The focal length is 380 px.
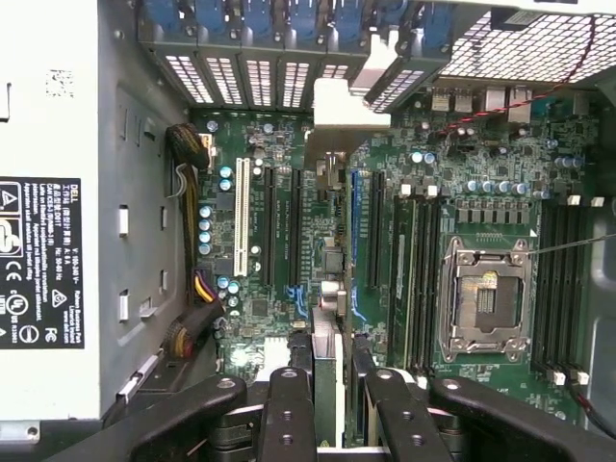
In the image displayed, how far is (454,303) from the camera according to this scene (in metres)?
0.30

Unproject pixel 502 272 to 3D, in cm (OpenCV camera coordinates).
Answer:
(15.7, 3.0, 30.2)

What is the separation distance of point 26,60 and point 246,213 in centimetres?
15.9

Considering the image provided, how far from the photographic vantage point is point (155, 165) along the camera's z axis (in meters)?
0.21

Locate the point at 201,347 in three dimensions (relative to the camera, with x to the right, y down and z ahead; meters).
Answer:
(-0.066, 0.071, 0.238)

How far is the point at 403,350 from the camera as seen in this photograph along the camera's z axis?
0.981 feet

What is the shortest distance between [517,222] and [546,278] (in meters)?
0.05

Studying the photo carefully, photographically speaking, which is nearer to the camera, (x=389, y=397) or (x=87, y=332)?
(x=389, y=397)

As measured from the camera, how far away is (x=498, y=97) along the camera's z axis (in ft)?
0.89

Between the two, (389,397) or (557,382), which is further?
(557,382)

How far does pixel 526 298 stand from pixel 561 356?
5.9cm

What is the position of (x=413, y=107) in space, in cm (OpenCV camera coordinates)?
(8.2, -9.9, 29.1)

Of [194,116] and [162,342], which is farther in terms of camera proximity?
[194,116]

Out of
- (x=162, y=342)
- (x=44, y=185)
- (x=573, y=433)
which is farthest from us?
(x=162, y=342)

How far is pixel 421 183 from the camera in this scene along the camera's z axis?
29.6 centimetres

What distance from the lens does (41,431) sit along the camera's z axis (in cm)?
14.3

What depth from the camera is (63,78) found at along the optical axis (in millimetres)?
136

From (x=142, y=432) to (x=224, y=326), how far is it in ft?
0.71

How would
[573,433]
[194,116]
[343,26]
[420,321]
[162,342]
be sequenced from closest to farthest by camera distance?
[573,433], [343,26], [162,342], [194,116], [420,321]

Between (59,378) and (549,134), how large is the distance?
361 mm

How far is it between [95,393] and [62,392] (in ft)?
0.04

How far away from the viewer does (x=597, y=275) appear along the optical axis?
12.25 inches

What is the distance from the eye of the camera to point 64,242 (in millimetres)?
139
